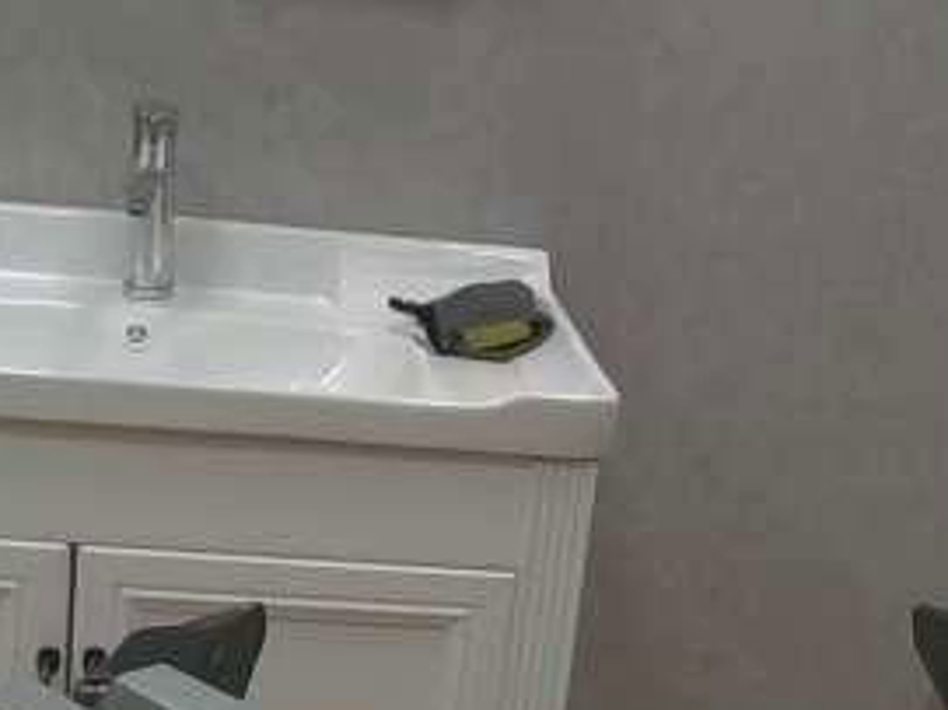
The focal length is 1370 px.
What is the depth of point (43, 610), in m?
0.964
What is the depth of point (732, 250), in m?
1.339
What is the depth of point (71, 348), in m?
1.165
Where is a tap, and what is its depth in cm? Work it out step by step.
Location: (148, 201)
Edges: (149, 299), (153, 103)
Size in the image = √((153 - 149)² + (299 - 103)²) = 196 px
Physical size ≈ 18.0 cm
Depth = focal length · physical size / size in the image = 1370 · 18.0 / 196 = 125.8 cm
